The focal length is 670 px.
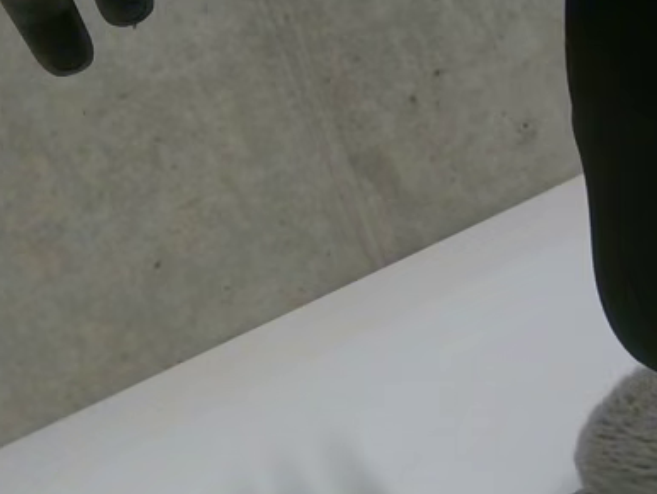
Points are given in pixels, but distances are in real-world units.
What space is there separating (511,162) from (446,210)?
0.09 meters

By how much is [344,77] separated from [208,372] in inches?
12.72

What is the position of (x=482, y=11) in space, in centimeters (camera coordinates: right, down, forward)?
(16.6, -25.4, 71.1)

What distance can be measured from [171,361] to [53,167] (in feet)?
0.72

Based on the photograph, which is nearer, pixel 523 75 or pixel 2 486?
pixel 2 486

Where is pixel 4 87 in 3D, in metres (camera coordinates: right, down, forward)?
(-0.299, -0.147, 0.610)

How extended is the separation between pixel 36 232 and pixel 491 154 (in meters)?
0.47

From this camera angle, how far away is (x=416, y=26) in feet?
2.28

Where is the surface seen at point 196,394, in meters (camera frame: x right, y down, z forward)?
(-0.115, 0.128, 0.586)

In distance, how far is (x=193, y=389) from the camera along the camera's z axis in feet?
1.98

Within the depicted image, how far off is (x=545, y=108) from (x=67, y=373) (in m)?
0.58

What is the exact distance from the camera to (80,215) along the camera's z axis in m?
0.64

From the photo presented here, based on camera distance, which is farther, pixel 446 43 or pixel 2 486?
pixel 446 43

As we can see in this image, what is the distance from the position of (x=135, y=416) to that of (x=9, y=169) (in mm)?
256

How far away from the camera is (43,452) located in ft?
1.94

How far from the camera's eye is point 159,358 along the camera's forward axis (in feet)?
2.19

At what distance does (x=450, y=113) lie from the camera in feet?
2.35

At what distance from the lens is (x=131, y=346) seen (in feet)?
2.17

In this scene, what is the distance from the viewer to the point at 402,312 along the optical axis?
1.864ft

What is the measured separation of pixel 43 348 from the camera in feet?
2.11
